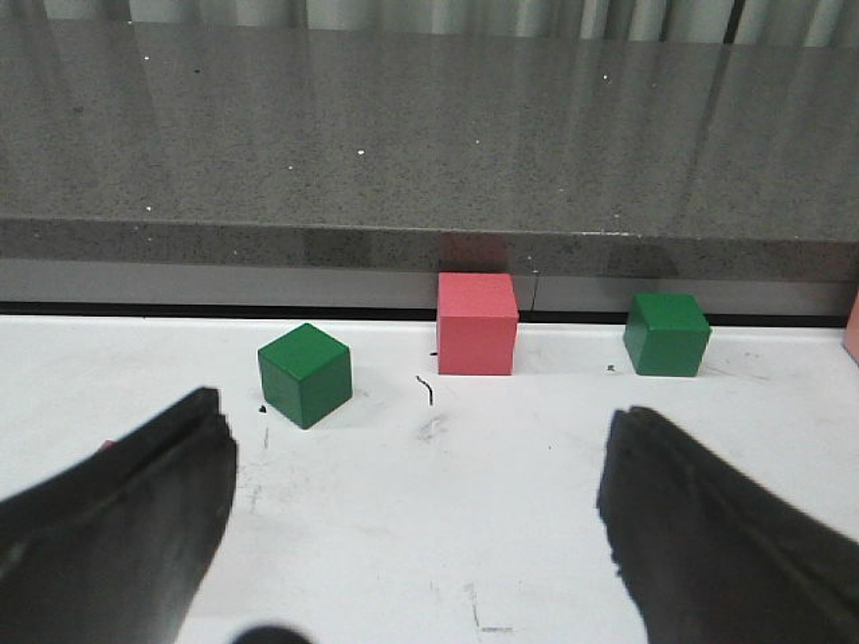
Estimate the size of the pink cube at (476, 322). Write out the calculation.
True span ≈ 8.1 cm
Edges: (475, 373), (478, 274)
Span in pixels = √((478 − 475)² + (373 − 274)²) = 99 px
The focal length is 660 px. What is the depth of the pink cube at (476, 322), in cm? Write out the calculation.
Depth = focal length × true span / span in pixels = 660 × 8.1 / 99 = 54.0 cm
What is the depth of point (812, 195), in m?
0.61
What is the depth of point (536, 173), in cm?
62.5
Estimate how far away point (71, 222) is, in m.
0.53
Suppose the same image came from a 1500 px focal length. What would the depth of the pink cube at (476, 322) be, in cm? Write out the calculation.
Depth = focal length × true span / span in pixels = 1500 × 8.1 / 99 = 122.7 cm
